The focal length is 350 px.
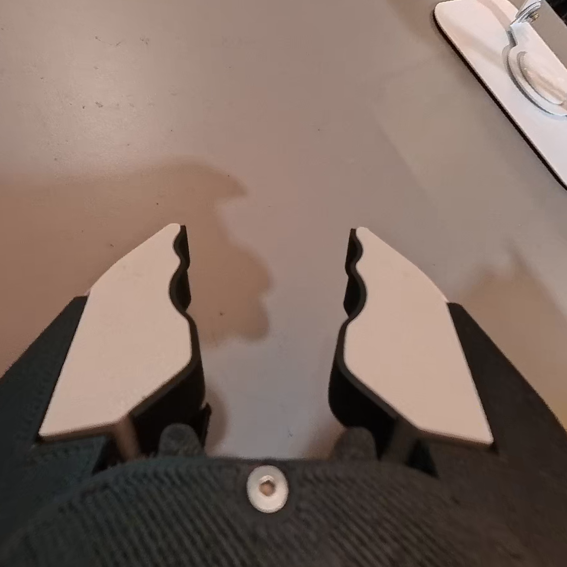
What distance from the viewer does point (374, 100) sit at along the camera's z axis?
23.8 centimetres

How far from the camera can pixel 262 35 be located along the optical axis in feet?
0.694

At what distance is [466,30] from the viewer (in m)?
0.316

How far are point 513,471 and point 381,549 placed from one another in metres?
0.028

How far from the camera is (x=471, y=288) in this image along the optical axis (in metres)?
0.223

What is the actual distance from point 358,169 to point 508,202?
13.6 cm

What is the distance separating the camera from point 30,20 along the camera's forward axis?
15.1cm

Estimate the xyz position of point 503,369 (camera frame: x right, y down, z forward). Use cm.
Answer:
(4.6, 1.7, 7.8)

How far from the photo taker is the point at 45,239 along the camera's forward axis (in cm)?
13.2

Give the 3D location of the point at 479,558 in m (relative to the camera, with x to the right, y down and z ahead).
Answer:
(0.025, 0.034, 0.050)

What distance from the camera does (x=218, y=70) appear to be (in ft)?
0.620

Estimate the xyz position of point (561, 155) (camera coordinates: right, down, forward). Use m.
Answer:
(0.249, -0.119, 0.314)

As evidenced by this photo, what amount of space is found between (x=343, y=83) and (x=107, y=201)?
0.178 meters

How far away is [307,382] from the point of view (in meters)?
0.163

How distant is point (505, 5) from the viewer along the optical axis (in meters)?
0.369
